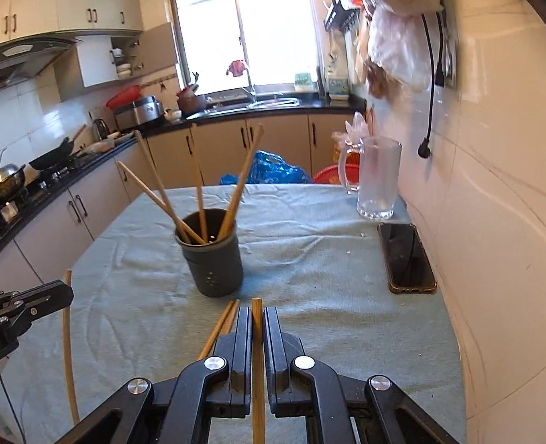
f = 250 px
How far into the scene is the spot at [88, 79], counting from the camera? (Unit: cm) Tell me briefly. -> The spot at [88, 79] sits about 110.6 cm away.
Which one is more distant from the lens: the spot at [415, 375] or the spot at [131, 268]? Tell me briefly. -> The spot at [131, 268] is deeper.
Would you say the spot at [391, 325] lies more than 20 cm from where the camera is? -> Yes.
